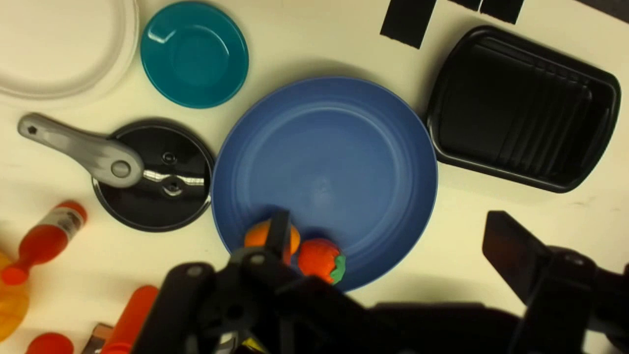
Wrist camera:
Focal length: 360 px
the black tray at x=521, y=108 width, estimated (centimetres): 15.6
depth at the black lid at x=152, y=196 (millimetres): 376
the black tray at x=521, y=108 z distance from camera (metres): 0.446
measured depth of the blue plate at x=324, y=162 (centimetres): 41.1
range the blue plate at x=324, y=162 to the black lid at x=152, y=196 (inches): 7.4
